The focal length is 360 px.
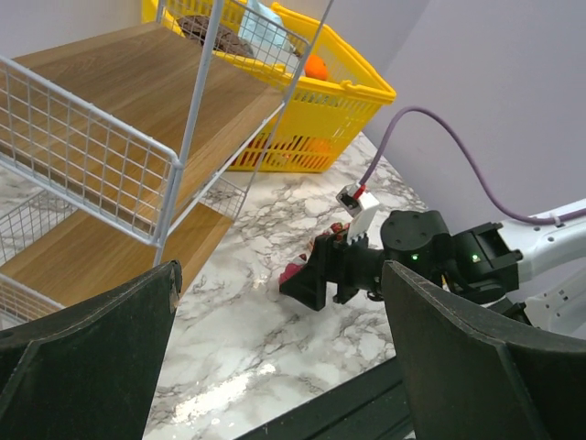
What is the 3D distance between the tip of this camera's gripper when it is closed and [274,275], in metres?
0.447

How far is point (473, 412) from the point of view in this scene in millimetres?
74

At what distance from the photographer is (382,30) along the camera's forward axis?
98.7 centimetres

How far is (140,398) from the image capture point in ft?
0.366

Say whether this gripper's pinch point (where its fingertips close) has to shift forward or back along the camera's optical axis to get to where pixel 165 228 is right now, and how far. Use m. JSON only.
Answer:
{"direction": "forward", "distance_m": 0.084}

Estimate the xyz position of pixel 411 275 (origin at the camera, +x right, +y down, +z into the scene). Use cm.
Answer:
(4.0, 1.8, 12.3)

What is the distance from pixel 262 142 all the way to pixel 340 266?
324mm

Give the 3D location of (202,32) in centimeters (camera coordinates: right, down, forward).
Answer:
(-14.4, -29.9, 55.5)

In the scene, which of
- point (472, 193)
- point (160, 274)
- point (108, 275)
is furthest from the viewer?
point (472, 193)

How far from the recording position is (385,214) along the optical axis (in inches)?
33.95

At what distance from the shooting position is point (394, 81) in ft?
3.585

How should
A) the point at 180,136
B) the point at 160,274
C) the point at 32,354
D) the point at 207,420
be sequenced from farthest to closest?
the point at 207,420 → the point at 180,136 → the point at 160,274 → the point at 32,354

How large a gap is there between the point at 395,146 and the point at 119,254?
0.884 m

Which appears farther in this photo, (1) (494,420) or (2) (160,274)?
(2) (160,274)

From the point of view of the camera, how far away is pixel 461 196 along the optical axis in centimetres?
95.8

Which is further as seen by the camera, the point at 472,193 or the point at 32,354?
the point at 472,193

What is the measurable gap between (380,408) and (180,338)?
0.977ft

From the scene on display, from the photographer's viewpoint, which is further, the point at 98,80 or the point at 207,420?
the point at 207,420

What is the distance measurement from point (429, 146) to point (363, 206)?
0.671m

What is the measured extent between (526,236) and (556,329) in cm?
22.1

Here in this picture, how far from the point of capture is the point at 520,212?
85.0 cm

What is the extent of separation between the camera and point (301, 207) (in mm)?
743

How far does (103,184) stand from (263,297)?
0.345m

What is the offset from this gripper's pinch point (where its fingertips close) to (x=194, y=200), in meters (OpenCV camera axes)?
(-0.075, -0.038, 0.139)

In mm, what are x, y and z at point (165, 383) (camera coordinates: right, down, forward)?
(-151, 184, 412)

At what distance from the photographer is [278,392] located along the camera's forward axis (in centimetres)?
46.2

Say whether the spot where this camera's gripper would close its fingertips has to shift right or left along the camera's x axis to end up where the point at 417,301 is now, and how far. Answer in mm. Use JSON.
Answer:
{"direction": "right", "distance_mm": 43}
